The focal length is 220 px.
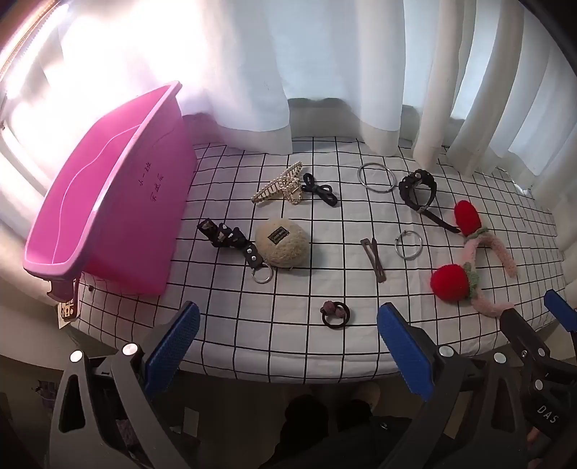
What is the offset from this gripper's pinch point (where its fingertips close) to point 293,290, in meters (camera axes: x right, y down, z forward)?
(0.005, 0.033, 0.167)

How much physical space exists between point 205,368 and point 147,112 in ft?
1.546

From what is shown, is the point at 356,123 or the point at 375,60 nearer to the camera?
the point at 375,60

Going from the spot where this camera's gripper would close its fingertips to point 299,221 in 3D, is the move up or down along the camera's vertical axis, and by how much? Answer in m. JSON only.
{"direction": "up", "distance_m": 0.065}

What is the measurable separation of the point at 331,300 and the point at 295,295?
50 millimetres

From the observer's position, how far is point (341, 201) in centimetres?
35.5

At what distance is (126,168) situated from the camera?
18.4 centimetres

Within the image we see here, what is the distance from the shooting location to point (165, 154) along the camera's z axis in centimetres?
28.3

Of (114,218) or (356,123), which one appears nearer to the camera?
(114,218)

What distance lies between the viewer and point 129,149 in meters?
0.186

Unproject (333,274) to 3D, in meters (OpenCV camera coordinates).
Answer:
(0.061, 0.047, 0.303)

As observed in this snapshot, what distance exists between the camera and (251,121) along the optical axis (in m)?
0.339

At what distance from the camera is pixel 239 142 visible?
1.341 feet

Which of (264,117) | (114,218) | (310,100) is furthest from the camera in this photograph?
(310,100)

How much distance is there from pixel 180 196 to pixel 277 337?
28.5cm

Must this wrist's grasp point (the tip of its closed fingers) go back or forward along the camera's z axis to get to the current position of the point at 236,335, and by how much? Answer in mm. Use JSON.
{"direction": "forward", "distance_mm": 144}

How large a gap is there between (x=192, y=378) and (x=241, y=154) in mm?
1067

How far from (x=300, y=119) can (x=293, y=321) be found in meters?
0.376

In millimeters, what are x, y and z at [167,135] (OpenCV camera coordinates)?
(-191, -165, 279)

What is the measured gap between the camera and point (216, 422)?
0.780m

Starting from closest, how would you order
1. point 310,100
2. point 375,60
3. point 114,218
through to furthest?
point 114,218, point 375,60, point 310,100

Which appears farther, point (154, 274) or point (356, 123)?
point (356, 123)

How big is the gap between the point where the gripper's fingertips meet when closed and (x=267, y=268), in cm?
18.6

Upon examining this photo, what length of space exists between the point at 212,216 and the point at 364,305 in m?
0.278

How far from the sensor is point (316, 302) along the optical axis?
287 mm

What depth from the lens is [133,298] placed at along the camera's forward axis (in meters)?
0.305

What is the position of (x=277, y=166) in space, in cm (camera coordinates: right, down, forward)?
(-2.2, -14.1, 40.0)
